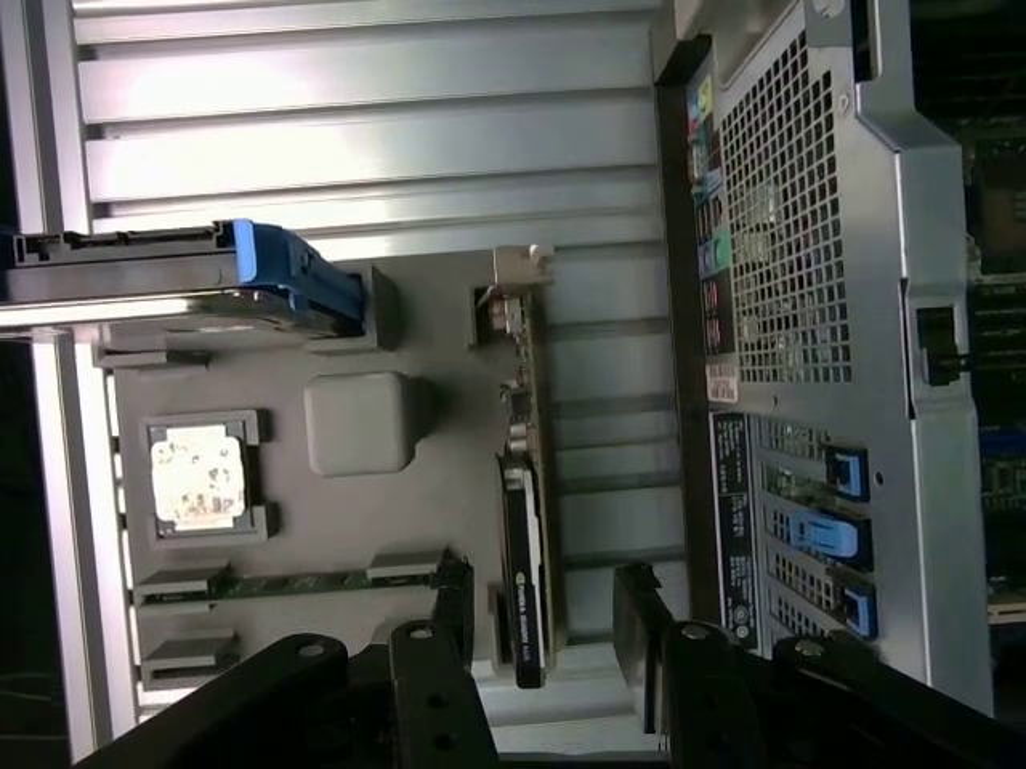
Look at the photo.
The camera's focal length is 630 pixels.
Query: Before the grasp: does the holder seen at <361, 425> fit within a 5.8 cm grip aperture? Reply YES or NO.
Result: YES
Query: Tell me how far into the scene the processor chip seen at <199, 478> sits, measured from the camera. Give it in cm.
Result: 30.2 cm
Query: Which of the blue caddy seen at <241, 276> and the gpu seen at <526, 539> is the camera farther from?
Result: The gpu
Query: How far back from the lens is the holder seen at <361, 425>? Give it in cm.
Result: 17.8 cm
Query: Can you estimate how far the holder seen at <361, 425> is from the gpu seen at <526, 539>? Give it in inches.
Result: 3.7 in
